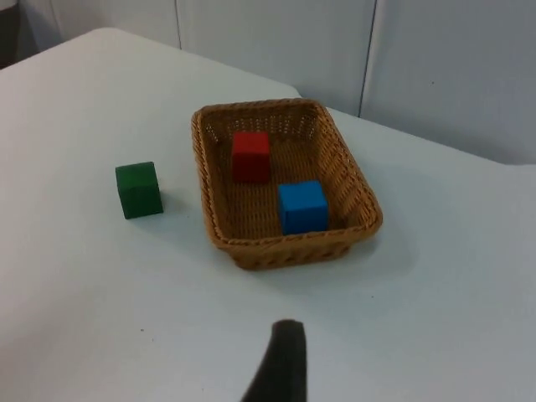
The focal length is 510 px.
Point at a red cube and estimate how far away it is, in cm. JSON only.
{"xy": [249, 146], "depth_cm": 66.6}
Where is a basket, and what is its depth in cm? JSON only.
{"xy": [307, 146], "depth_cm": 75.0}
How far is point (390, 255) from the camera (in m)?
0.61
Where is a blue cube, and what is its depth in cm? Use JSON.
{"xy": [302, 200], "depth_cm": 58.5}
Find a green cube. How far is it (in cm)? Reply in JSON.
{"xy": [138, 188], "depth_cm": 62.6}
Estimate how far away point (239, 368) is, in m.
0.49
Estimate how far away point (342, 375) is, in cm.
48.9
